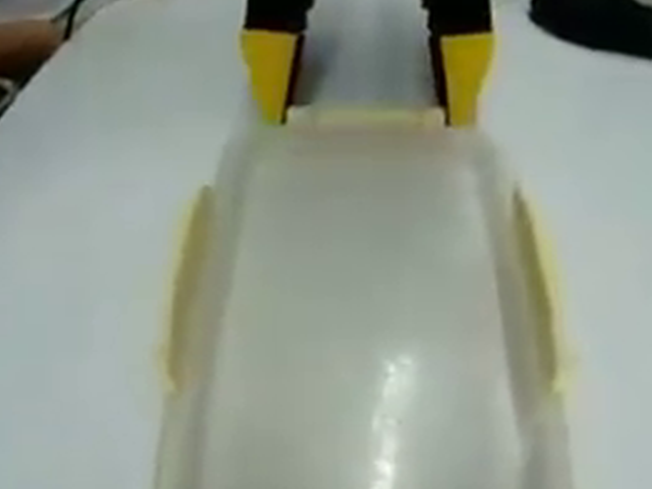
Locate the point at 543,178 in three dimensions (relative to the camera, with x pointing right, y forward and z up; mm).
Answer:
(85, 200, 30)

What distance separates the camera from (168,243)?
18.4 cm

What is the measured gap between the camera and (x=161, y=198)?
20.0cm

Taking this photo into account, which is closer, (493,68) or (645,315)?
(645,315)

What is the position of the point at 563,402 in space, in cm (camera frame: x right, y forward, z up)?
(6.9, 13.7, -4.3)

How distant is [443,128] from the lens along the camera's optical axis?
0.692 ft

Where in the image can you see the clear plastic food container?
[370,385]

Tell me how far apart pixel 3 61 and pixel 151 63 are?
295 millimetres

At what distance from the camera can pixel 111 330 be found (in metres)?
0.16

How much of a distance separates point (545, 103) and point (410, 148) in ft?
0.27

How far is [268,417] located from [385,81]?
0.17 m

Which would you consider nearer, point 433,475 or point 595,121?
point 433,475

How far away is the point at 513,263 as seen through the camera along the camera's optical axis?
16.8cm

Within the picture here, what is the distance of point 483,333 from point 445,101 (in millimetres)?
94

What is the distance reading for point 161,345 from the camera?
0.498 feet

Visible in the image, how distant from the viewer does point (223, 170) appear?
0.672ft

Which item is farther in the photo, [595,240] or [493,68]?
[493,68]

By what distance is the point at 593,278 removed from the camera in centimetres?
16.7
